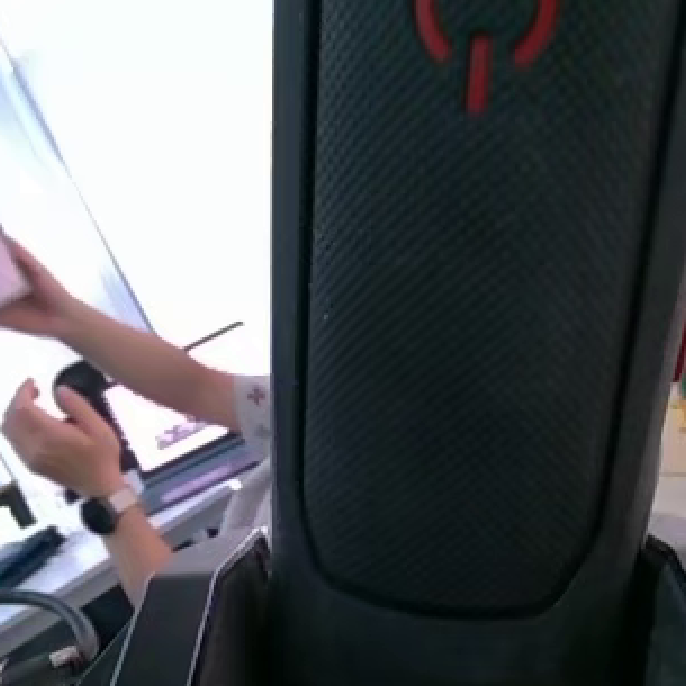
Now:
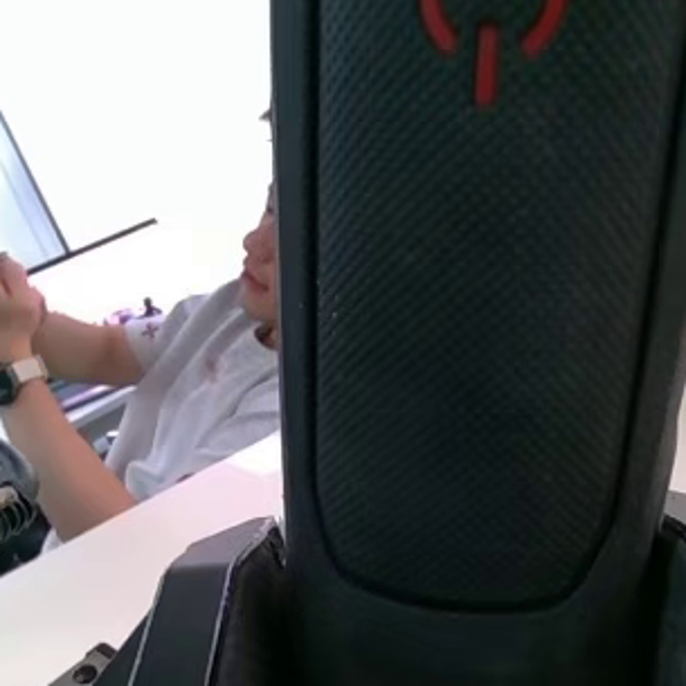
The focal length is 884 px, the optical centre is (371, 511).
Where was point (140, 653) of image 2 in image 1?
on the gripper
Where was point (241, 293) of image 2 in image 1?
hidden
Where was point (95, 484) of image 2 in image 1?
hidden
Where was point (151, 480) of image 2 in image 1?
hidden
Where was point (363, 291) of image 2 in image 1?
on the gripper
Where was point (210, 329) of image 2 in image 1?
hidden
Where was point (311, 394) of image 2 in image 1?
on the gripper
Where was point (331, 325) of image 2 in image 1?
on the gripper
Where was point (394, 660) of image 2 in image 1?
on the gripper
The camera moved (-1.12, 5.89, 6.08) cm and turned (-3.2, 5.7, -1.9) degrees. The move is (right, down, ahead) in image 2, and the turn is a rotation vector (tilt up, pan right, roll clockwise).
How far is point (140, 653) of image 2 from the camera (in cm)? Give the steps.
Same point in image 1: it moves with the camera, so can't triangulate
Depth by eye: about 6.9 cm
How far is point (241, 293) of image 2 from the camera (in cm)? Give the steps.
Same point in image 1: hidden, so can't triangulate
Depth by eye: about 105.2 cm
